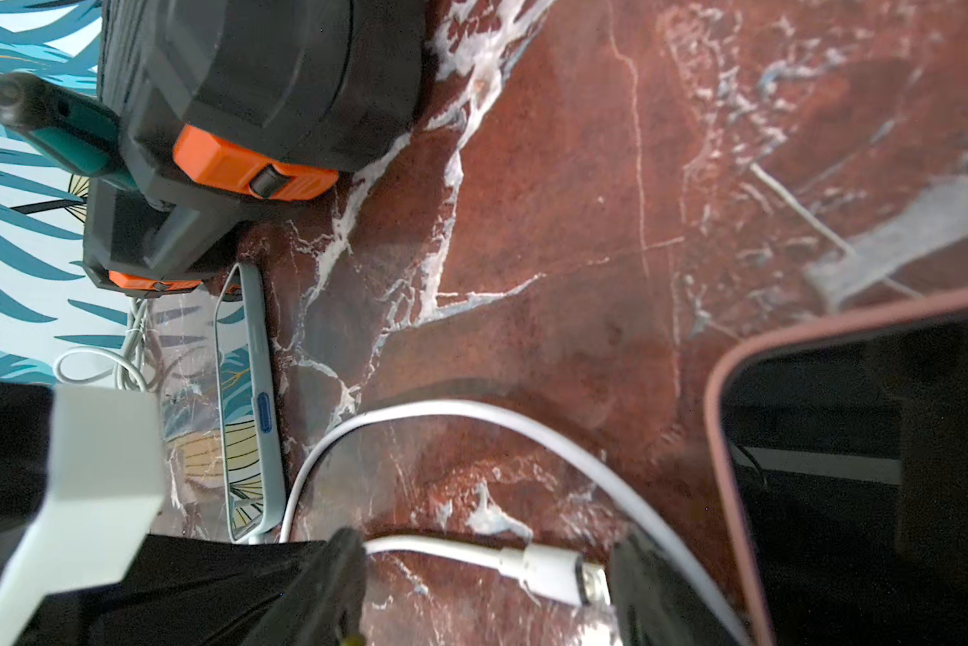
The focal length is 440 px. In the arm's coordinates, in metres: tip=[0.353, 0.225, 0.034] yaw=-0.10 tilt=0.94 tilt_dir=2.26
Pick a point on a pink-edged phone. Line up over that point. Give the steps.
Pink-edged phone: pixel (919, 456)
Where the gripper would land: (556, 523)
Gap right in the picture ≈ 0.070 m
Gap up in the picture ≈ 0.025 m
Picture right, in the arm's axes = (cos(yaw), sin(yaw)) = (cos(-0.10), sin(-0.10)) = (0.995, -0.100)
Picture up, in the arm's axes = (-sin(yaw), cos(yaw)) = (0.100, 0.995)
Move = gap right * picture right + gap up * picture up = 0.070 * (0.995, -0.100) + 0.025 * (0.100, 0.995) = (0.072, 0.018) m
Target = tip + move = (0.353, 0.225) + (0.072, 0.018) = (0.425, 0.243) m
Length of the move = sqrt(0.072^2 + 0.018^2) = 0.074 m
Lined up to begin with (within 0.02 m)? 0.074 >= 0.02, so no
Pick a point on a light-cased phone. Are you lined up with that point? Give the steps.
Light-cased phone: pixel (252, 403)
Where the gripper would land: (556, 523)
Gap right in the picture ≈ -0.209 m
Gap up in the picture ≈ 0.016 m
Picture right, in the arm's axes = (cos(yaw), sin(yaw)) = (cos(-0.10), sin(-0.10)) = (0.995, -0.100)
Picture up, in the arm's axes = (-sin(yaw), cos(yaw)) = (0.100, 0.995)
Move = gap right * picture right + gap up * picture up = -0.209 * (0.995, -0.100) + 0.016 * (0.100, 0.995) = (-0.206, 0.037) m
Target = tip + move = (0.353, 0.225) + (-0.206, 0.037) = (0.147, 0.262) m
Length of the move = sqrt((-0.206)^2 + 0.037^2) = 0.209 m
Lined up (within 0.02 m)? 0.209 >= 0.02, so no
